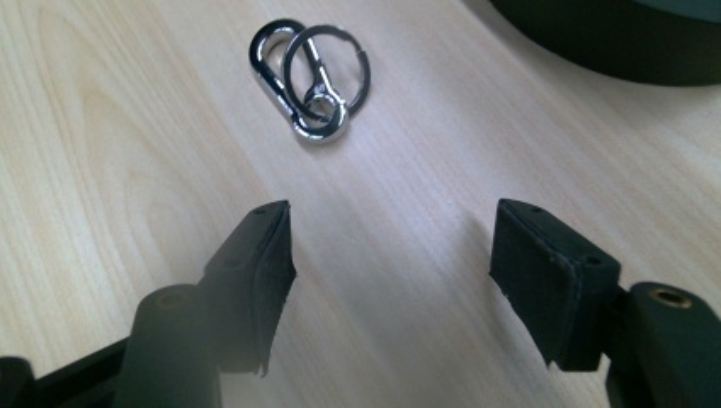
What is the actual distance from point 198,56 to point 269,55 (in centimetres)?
2.6

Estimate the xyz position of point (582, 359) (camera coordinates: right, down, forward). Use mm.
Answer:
(42, 29, 69)

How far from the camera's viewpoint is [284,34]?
0.429 ft

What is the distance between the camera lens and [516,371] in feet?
0.351

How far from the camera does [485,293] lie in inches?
4.42

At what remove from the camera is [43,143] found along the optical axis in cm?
12.8

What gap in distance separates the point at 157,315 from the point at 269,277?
22 mm

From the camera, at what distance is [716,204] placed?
11.6 centimetres

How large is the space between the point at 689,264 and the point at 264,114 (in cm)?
14.3

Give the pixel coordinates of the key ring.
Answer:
(312, 79)

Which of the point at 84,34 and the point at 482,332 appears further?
the point at 84,34

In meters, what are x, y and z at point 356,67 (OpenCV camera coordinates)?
(-0.001, -0.048, 0.130)

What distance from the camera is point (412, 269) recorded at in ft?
0.377

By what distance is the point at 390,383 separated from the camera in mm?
108

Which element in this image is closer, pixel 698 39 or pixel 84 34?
pixel 698 39

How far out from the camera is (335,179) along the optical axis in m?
0.122

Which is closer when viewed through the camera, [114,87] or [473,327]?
[473,327]
